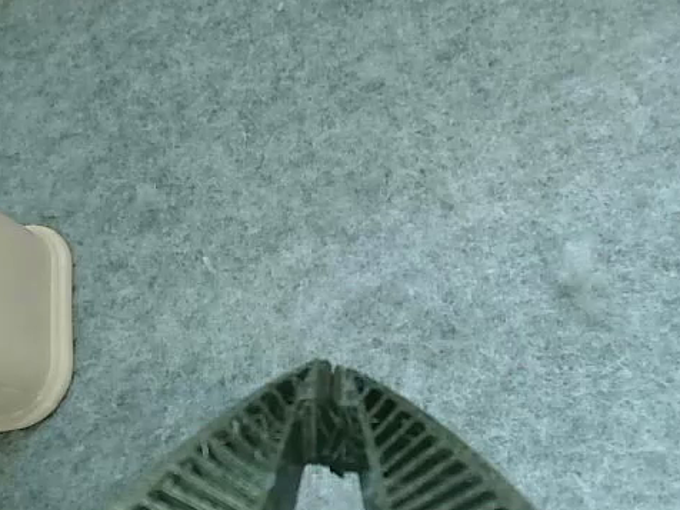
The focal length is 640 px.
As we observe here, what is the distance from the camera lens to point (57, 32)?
10.92 inches

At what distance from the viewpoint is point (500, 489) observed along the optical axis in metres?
0.085

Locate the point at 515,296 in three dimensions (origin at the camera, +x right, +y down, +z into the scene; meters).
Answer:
(0.055, 0.013, 0.200)

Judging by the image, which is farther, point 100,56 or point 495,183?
point 100,56

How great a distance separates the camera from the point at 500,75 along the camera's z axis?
9.03 inches

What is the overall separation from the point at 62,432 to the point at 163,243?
0.070 meters

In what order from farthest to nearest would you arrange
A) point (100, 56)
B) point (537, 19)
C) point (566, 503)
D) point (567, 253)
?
point (100, 56), point (537, 19), point (567, 253), point (566, 503)

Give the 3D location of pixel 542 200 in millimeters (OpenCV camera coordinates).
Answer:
(67, -18, 210)

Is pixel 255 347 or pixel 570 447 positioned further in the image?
pixel 255 347

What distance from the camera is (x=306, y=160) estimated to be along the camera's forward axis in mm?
232

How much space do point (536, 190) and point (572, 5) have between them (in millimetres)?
76

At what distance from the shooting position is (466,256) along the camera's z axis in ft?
0.682

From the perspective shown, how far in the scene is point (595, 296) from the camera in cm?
19.5

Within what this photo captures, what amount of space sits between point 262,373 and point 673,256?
13.4cm

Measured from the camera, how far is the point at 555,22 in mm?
232

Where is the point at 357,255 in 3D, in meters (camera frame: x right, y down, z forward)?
(0.006, 0.000, 0.216)

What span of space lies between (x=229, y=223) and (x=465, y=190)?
0.273 feet

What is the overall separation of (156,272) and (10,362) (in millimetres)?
53

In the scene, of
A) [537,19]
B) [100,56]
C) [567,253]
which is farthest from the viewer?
[100,56]

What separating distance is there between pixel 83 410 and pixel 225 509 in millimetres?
148

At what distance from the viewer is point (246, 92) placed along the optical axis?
248mm

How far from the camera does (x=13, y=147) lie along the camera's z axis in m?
0.260

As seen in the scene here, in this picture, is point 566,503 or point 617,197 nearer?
point 566,503
